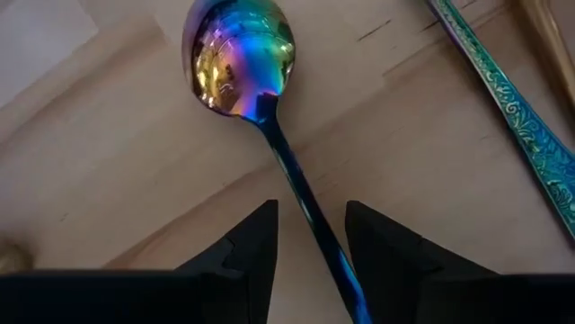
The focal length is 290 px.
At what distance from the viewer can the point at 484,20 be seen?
0.106 metres

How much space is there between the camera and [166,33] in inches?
4.97

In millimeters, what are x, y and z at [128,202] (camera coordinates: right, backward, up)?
(-71, -127, -16)

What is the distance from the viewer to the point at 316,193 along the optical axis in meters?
0.114

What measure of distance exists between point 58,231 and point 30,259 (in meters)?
0.020

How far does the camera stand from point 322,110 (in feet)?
0.376

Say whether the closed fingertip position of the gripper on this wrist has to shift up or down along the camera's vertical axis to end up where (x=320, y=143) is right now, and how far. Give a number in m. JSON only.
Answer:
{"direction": "up", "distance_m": 0.027}

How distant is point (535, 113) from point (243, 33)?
10.6 cm

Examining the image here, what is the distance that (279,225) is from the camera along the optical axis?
4.58 inches

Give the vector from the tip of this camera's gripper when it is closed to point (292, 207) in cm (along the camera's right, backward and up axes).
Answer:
(-0.9, -0.6, 0.2)

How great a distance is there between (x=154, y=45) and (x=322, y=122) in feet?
0.267

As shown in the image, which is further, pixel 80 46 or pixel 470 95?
pixel 80 46

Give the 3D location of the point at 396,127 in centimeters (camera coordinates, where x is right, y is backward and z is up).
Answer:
(4.1, -11.0, 1.4)

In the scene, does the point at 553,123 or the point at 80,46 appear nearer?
the point at 553,123

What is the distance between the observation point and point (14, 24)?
0.454 feet

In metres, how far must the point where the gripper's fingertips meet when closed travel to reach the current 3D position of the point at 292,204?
0.011

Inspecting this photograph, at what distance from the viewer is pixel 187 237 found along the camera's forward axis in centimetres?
12.2

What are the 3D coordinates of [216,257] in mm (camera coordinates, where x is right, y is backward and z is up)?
(-16, -63, -20)

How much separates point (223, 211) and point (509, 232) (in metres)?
0.108

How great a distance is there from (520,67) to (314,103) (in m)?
0.075

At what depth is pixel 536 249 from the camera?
0.332 ft

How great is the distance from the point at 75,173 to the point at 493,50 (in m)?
0.180

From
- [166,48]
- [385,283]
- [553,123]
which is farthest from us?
[166,48]

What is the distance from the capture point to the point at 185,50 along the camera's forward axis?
4.36 inches

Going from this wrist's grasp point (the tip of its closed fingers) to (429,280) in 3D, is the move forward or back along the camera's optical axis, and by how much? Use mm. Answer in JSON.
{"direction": "back", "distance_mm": 54}

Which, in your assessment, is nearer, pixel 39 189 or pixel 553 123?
pixel 553 123

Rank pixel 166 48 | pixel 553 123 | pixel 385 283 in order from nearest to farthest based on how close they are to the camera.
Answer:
pixel 385 283
pixel 553 123
pixel 166 48
